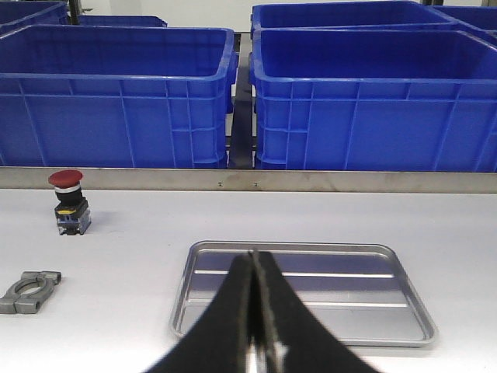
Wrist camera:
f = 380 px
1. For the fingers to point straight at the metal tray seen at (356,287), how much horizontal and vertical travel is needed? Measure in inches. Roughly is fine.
Right by 4 inches, down by 7 inches.
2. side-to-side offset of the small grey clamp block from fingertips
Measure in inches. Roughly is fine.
Left by 9 inches.
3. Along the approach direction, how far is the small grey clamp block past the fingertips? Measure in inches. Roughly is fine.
Approximately 8 inches.
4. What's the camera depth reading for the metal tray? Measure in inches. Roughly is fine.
Approximately 16 inches.
